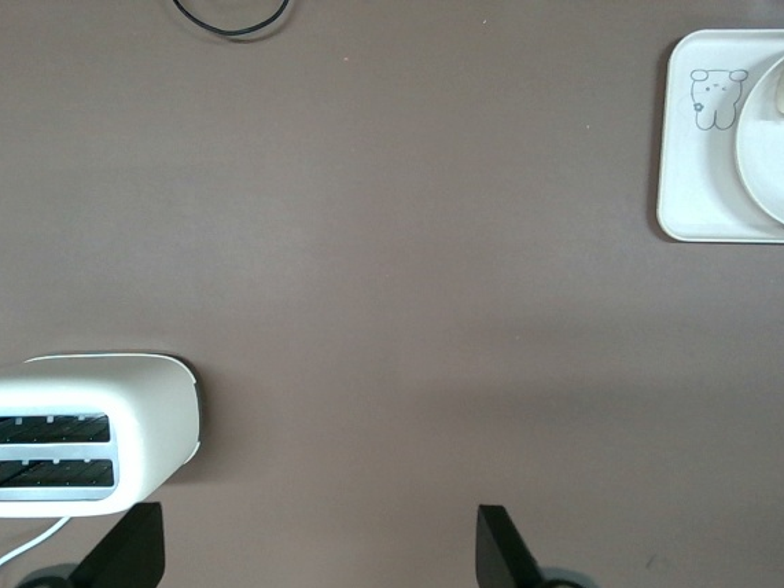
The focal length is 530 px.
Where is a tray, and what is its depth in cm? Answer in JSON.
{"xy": [716, 65], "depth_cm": 56.5}
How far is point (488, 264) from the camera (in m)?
0.599
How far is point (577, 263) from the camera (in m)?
0.596
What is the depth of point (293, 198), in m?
0.599
